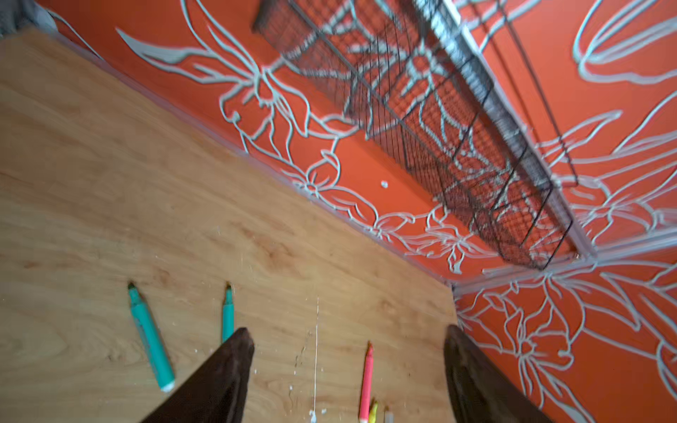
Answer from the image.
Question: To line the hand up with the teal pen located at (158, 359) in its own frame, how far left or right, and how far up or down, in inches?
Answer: Shift 8.3 inches to the left and 7.2 inches down.

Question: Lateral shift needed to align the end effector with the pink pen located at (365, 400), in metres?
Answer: Best guess: 0.041 metres to the right.

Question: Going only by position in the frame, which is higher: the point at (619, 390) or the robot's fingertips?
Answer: The robot's fingertips are higher in the frame.

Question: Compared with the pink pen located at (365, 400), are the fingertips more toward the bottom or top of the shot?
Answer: The fingertips are closer to the top edge than the pink pen located at (365, 400).

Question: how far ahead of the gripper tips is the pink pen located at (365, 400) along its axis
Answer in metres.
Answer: Estimated 0.174 metres.

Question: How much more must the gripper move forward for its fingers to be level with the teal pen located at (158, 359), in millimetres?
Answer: Looks like 110 millimetres.

